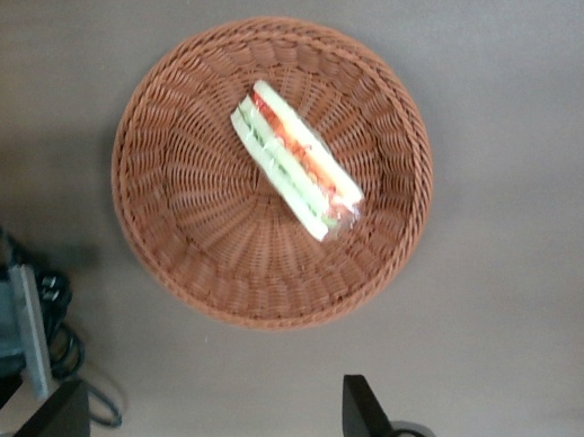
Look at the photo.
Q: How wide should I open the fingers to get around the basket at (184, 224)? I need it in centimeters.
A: 28.9 cm
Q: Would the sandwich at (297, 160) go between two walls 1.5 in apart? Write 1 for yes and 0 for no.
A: 0
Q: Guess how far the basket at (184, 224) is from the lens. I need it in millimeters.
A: 458 mm
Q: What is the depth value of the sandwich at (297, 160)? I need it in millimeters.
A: 349 mm
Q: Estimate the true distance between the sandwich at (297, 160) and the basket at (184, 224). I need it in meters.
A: 0.165 m
